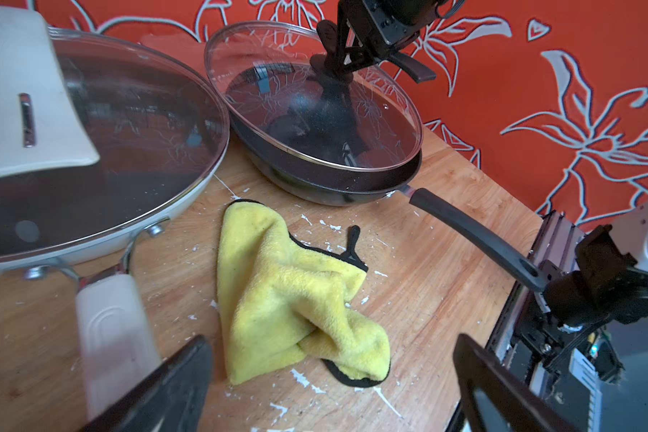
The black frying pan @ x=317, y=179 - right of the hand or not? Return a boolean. False
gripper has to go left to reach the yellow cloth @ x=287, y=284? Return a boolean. True
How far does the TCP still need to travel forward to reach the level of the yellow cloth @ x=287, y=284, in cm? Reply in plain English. The along-axis distance from the fingertips to the yellow cloth @ x=287, y=284 works out to 8.5 cm.
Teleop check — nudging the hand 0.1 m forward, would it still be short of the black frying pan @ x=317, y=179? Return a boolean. True
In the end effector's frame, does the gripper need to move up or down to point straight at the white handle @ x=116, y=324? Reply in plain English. For pointing at the white handle @ x=116, y=324, the required vertical shift in the gripper's frame is down.
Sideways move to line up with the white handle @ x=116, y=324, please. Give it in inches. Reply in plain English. In the left-right direction, the white handle @ x=116, y=324 is displaced from the claw by 4.8 in to the left.
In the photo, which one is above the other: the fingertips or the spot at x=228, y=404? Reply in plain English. The fingertips appear above the spot at x=228, y=404 in the photo.
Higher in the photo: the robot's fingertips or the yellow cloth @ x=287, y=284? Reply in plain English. In the photo, the yellow cloth @ x=287, y=284 appears higher than the robot's fingertips.
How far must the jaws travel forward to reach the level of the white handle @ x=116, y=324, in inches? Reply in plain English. In the gripper's forward direction, the gap from the tips to the white handle @ x=116, y=324 measures 1.3 in.
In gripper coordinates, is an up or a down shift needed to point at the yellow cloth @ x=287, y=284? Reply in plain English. To aim directly at the yellow cloth @ x=287, y=284, the end effector must shift, in its own frame, down.
